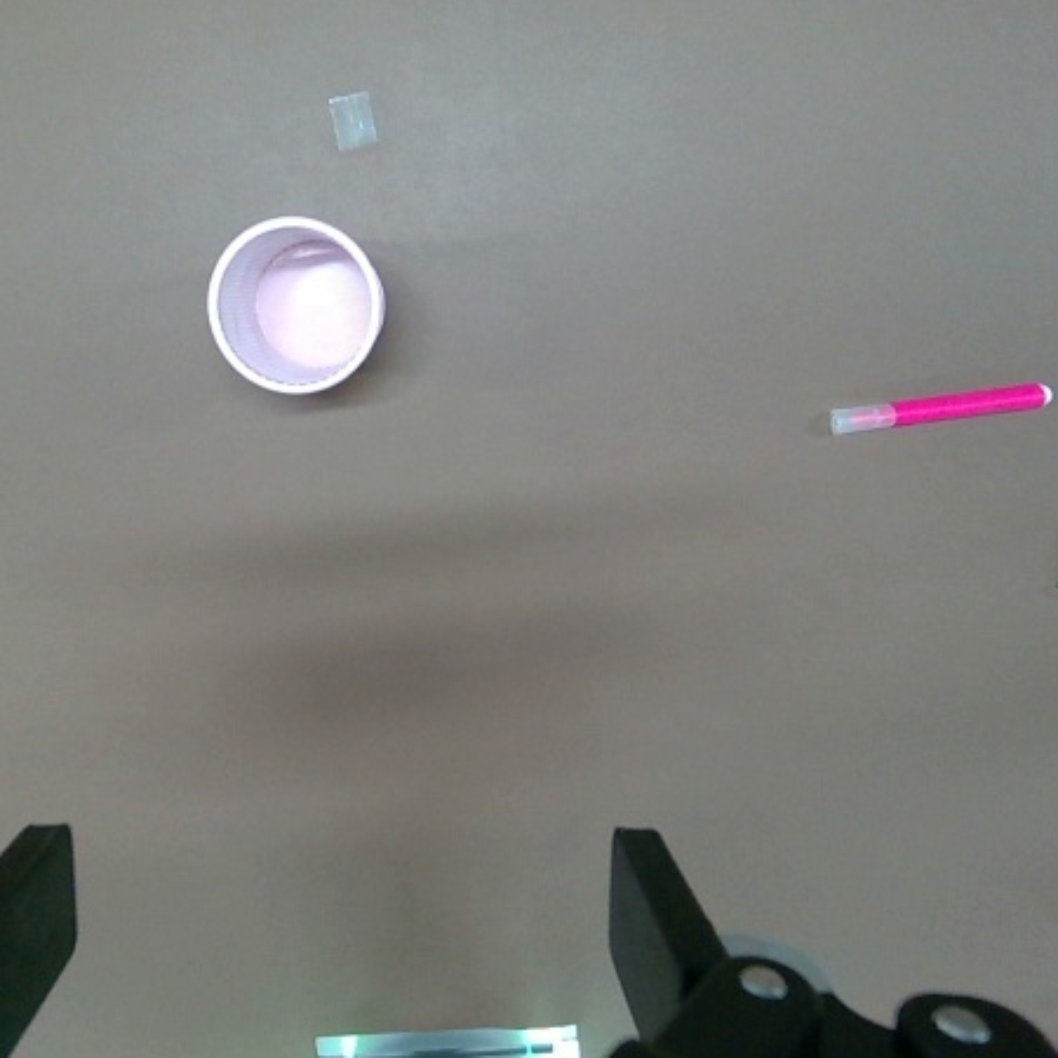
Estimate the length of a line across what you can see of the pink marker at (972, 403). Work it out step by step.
Actual size: about 13.4 cm
Endpoints: (830, 422), (1052, 394)
Size in the image = sqrt((1052 - 830)^2 + (422 - 394)^2) = 224 px
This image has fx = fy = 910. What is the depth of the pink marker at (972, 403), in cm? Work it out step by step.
Depth = focal length * actual size / size in the image = 910 * 13.4 / 224 = 54.4 cm
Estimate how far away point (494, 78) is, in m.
0.525
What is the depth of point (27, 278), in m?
0.559
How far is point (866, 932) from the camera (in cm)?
64.3
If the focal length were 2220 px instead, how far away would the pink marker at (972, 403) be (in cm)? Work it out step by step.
Depth = focal length * actual size / size in the image = 2220 * 13.4 / 224 = 132.8 cm
